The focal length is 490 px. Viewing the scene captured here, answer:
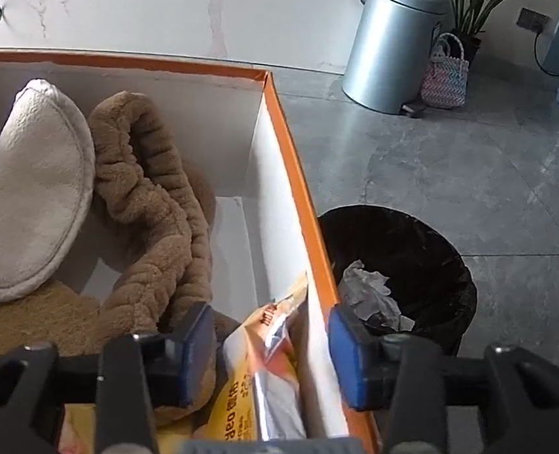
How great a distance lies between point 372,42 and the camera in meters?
1.402

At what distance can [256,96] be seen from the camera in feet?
1.098

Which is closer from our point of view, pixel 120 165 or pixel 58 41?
pixel 120 165

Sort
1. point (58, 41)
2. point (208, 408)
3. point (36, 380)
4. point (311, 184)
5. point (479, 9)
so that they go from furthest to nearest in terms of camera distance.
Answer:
1. point (479, 9)
2. point (58, 41)
3. point (311, 184)
4. point (208, 408)
5. point (36, 380)

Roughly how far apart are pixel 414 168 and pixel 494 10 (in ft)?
3.518

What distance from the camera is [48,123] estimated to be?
25.8cm

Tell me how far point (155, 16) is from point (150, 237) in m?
1.340

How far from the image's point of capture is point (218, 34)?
1.494 metres

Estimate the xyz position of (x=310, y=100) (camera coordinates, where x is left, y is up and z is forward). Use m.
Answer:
(-0.094, 0.388, 1.478)

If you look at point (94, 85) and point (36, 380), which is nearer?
point (36, 380)

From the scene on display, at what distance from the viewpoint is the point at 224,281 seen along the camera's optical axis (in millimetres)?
323

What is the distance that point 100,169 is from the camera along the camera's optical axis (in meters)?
0.284

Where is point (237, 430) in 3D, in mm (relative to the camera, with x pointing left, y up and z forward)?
(19, -92, 210)

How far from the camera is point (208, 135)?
350 millimetres

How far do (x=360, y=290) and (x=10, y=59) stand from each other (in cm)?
58.9

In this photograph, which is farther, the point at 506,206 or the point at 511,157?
the point at 511,157

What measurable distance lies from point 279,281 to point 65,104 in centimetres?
16.0

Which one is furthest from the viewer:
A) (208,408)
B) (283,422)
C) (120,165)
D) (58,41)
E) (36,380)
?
(58,41)

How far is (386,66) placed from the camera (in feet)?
4.654

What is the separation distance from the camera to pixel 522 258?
3.664 ft

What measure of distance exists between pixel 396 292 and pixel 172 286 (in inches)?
21.98

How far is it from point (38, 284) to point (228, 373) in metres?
0.118

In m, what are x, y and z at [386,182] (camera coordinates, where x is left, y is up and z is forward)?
(-0.271, 0.111, 1.230)
